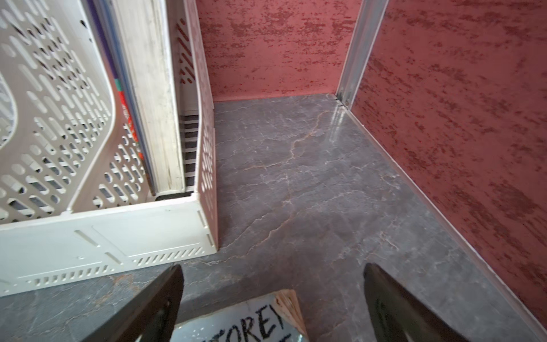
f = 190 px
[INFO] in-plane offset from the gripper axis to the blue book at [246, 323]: left by 17 mm / down by 64 mm
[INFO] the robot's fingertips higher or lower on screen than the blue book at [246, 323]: higher
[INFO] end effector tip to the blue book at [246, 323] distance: 67 mm
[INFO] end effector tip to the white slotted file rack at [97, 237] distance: 134 mm
